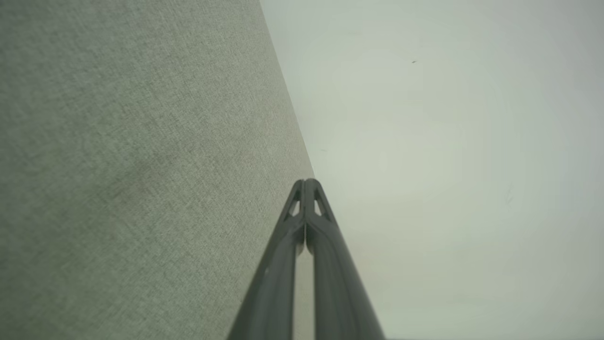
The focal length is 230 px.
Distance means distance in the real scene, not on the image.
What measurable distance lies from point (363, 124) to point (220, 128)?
48.7 centimetres

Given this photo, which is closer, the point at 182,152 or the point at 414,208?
the point at 182,152

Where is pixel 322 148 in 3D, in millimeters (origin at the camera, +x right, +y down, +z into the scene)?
(61, -97, 672)

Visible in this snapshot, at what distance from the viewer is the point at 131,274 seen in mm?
126

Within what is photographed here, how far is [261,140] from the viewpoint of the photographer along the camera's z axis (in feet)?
0.989

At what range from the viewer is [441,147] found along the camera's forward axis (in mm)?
549

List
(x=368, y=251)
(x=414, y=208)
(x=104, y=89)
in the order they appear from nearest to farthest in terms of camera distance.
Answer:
(x=104, y=89)
(x=414, y=208)
(x=368, y=251)

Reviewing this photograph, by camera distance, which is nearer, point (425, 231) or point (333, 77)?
point (333, 77)

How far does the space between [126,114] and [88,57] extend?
33 mm

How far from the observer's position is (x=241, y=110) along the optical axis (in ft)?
0.868

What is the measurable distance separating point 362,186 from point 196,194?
591mm

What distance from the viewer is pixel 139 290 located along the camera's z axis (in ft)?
0.422

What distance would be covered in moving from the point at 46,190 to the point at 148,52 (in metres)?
0.110

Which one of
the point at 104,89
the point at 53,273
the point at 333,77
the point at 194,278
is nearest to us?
the point at 53,273

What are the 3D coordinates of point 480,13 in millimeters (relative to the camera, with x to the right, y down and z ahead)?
(307, -288, 372)

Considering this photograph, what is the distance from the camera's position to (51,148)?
0.098 meters

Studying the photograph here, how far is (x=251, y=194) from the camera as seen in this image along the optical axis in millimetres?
255

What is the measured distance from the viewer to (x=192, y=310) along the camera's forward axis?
16.0 cm

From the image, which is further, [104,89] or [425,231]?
[425,231]

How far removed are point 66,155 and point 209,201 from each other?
0.320 ft

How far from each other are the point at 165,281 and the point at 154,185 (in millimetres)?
62

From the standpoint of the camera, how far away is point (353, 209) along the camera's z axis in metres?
0.739

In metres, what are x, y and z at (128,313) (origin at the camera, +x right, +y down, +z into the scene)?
(-0.096, 0.073, 0.122)
